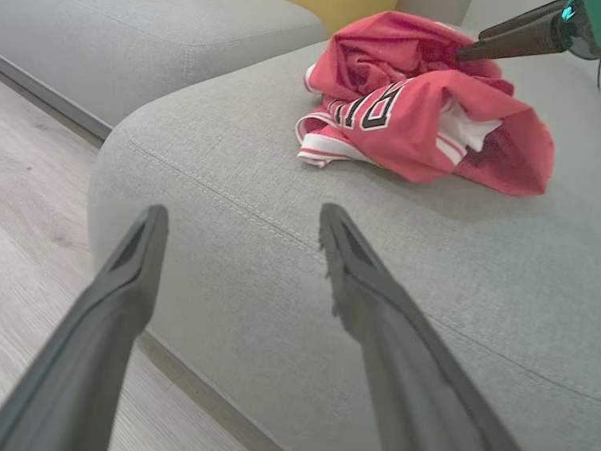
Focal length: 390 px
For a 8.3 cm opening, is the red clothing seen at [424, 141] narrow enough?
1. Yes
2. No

2.

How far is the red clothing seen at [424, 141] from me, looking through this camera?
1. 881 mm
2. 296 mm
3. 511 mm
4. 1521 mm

2.

